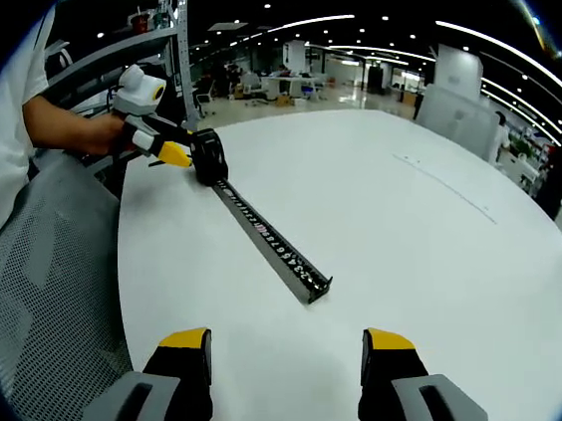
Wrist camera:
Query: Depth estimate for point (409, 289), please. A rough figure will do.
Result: Seen from the camera, point (409, 289) lies at a depth of 7 in.
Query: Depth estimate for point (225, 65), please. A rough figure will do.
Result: Seen from the camera, point (225, 65) lies at a depth of 176 in.
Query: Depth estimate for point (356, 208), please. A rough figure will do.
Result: Seen from the camera, point (356, 208) lies at a depth of 10 in.
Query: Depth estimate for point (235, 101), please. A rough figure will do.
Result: Seen from the camera, point (235, 101) lies at a depth of 179 in.
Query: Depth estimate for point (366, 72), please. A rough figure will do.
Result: Seen from the camera, point (366, 72) lies at a depth of 182 in.
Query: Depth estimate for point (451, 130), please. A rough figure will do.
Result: Seen from the camera, point (451, 130) lies at a depth of 29 in.
